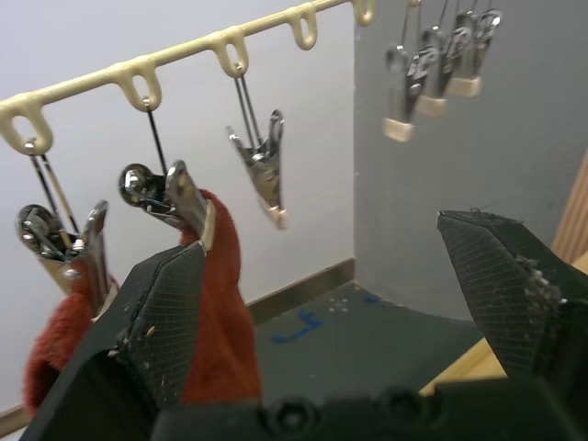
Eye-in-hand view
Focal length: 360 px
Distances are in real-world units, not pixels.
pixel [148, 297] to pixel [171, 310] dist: 0.9cm
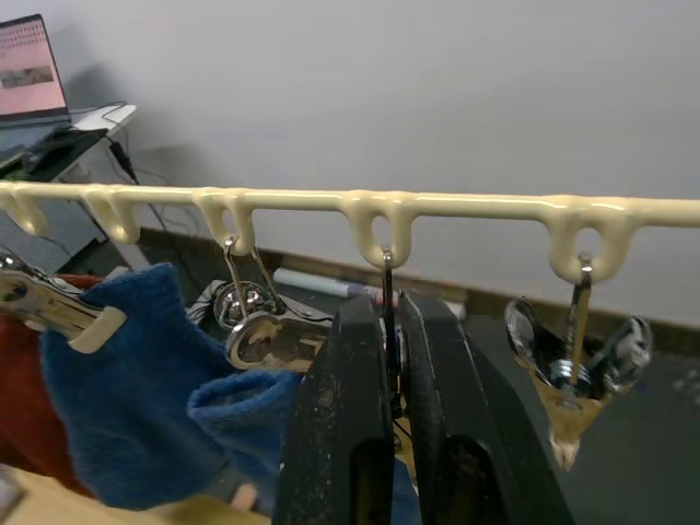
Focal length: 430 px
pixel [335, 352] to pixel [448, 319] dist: 2.4cm
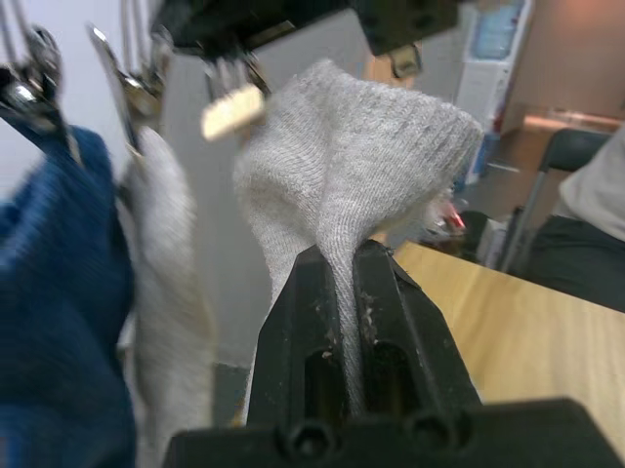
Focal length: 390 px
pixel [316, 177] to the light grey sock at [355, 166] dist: 1.4cm
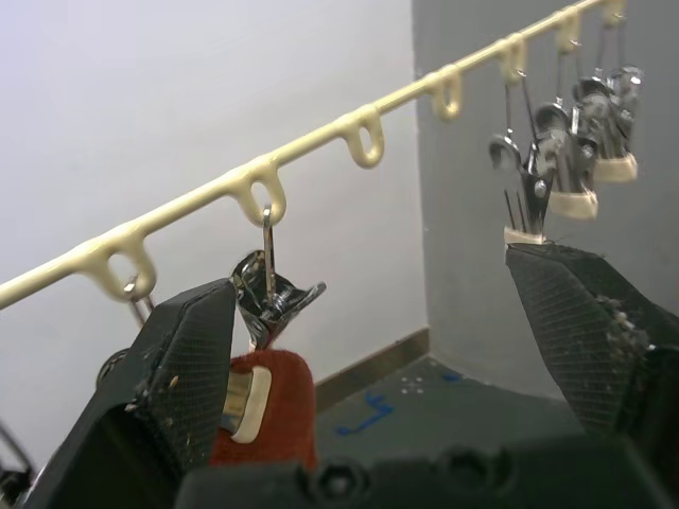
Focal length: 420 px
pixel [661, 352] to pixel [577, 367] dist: 1.9cm
